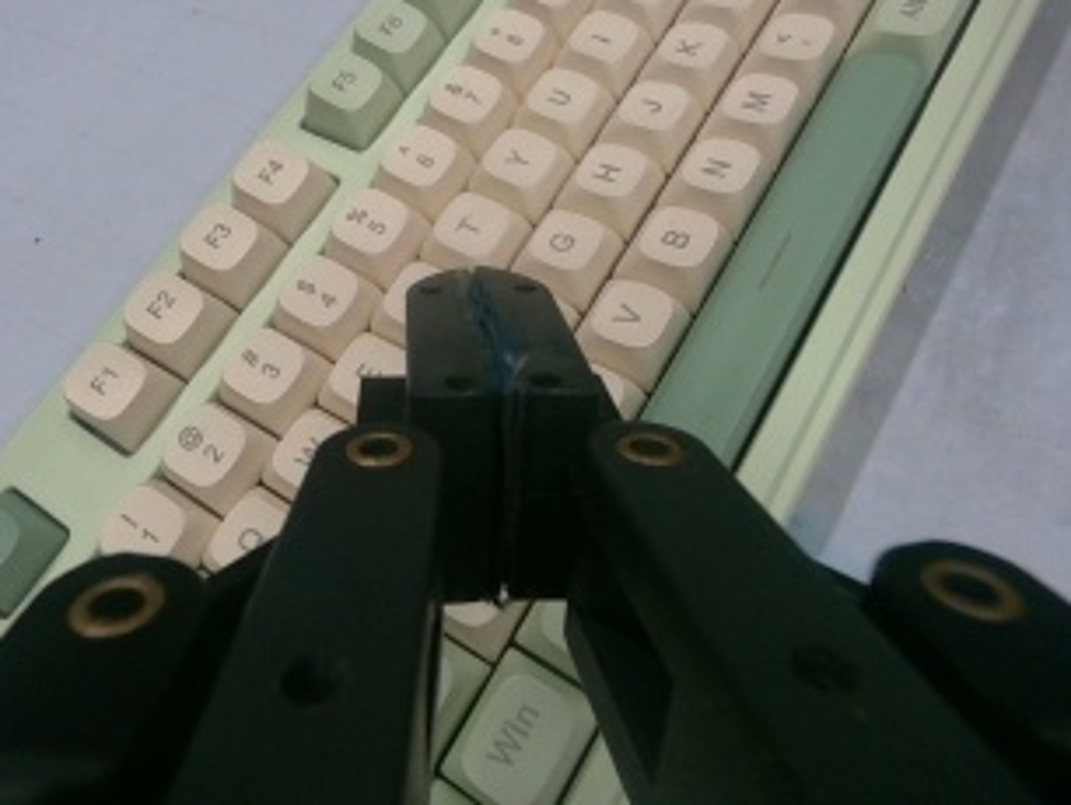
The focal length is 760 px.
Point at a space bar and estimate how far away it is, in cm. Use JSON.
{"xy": [715, 386], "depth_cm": 13.3}
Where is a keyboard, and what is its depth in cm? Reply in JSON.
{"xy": [663, 134], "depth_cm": 15.7}
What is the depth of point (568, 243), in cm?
15.0
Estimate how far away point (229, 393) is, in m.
0.15
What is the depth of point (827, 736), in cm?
4.8
